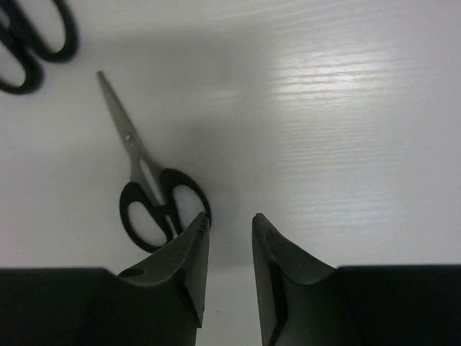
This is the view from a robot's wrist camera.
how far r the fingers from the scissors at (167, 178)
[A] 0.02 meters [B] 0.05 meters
[B]

